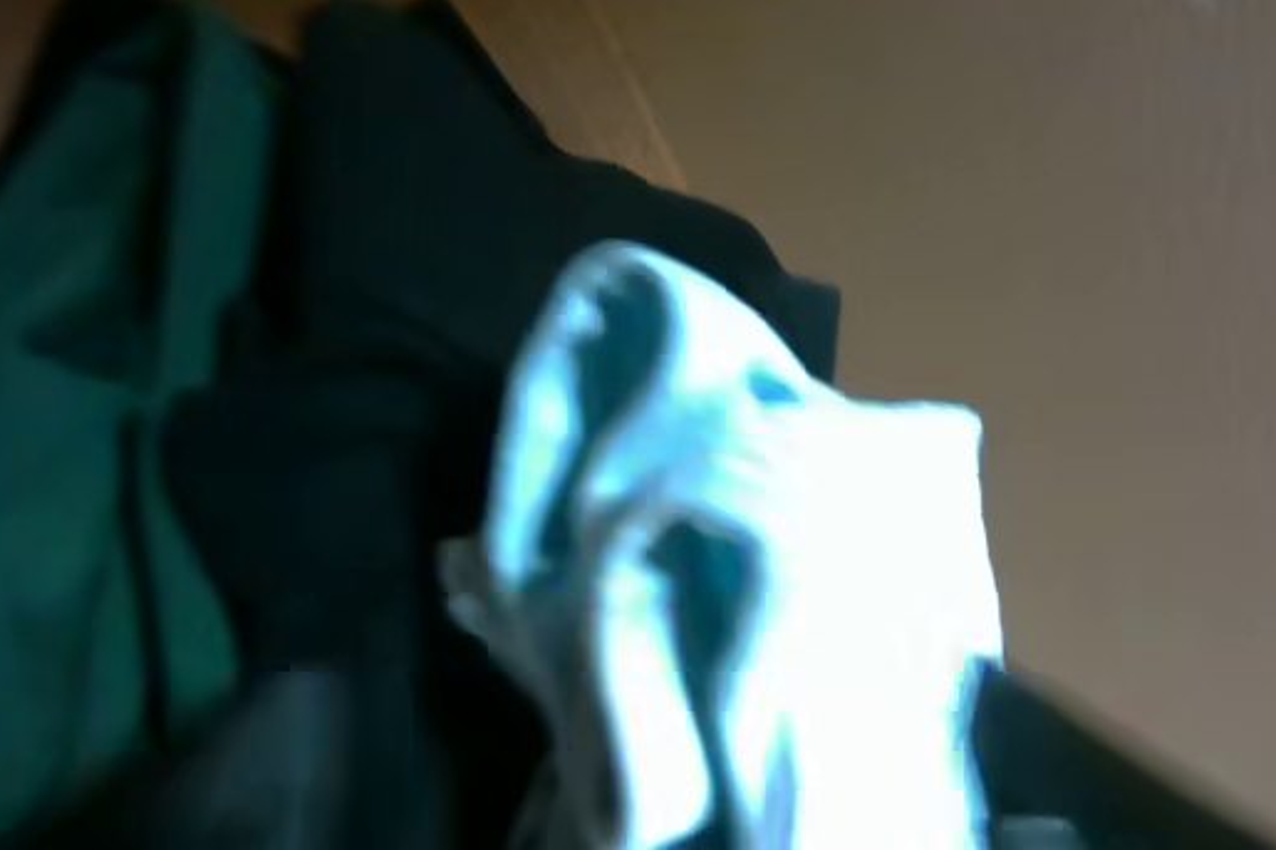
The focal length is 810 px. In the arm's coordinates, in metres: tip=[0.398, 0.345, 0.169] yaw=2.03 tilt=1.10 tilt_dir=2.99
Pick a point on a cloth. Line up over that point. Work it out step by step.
Cloth: at (781, 690)
Spot straight below the gripper: (639, 690)
Gap right in the picture ≈ 0.000 m
Gap up in the picture ≈ 0.000 m
Picture right, in the arm's axes = (cos(yaw), sin(yaw)) = (cos(2.03), sin(2.03)) = (-0.443, 0.896)
Picture up, in the arm's axes = (-sin(yaw), cos(yaw)) = (-0.896, -0.443)
Move = gap right × picture right + gap up × picture up = 0.000 × (-0.443, 0.896) + 0.000 × (-0.896, -0.443) = (0.000, 0.000) m
Target = tip + move = (0.398, 0.345) + (0.000, 0.000) = (0.398, 0.345) m
Distance to move = √(0.000² + 0.000²) = 0.000 m
Already lined up (within 0.02 m)? 0.000 < 0.02, so yes
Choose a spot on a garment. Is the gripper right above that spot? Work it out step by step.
Garment: at (439, 214)
Spot straight below the gripper: (639, 690)
Gap right in the picture ≈ -0.005 m
Gap up in the picture ≈ 0.085 m
Picture right, in the arm's axes = (cos(yaw), sin(yaw)) = (cos(2.03), sin(2.03)) = (-0.443, 0.896)
Picture up, in the arm's axes = (-sin(yaw), cos(yaw)) = (-0.896, -0.443)
Move = gap right × picture right + gap up × picture up = -0.005 × (-0.443, 0.896) + 0.085 × (-0.896, -0.443) = (-0.074, -0.042) m
Target = tip + move = (0.398, 0.345) + (-0.074, -0.042) = (0.324, 0.303) m
Distance to move = √((-0.074)² + (-0.042)²) = 0.085 m
Lined up (within 0.02 m)? 0.085 ≥ 0.02, so no
